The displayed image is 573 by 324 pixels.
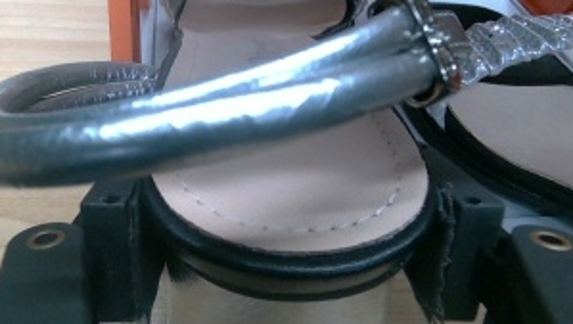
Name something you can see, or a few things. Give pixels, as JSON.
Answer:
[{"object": "silver ankle strap", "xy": [167, 123]}]

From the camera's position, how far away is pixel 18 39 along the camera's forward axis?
0.637 feet

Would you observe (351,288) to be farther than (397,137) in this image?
No

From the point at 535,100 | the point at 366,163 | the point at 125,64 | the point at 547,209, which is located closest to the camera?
the point at 366,163

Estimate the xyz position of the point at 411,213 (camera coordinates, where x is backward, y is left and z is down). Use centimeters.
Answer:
(-8.3, -2.4, 1.0)

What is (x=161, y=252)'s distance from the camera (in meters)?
0.09

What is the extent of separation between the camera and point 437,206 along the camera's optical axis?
0.275 ft

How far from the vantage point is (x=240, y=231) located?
0.250ft

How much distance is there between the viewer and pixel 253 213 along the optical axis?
0.260 ft

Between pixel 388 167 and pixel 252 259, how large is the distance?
3.7 cm

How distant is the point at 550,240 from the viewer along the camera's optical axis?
0.07 m

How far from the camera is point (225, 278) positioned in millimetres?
74

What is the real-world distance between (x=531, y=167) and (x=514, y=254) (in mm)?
99

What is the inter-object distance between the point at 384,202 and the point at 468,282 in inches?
0.85

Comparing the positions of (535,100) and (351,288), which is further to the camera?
(535,100)

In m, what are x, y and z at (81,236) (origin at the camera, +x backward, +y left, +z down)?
(-0.069, 0.036, 0.013)

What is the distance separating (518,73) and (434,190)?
0.14 m

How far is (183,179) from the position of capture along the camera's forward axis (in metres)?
0.08
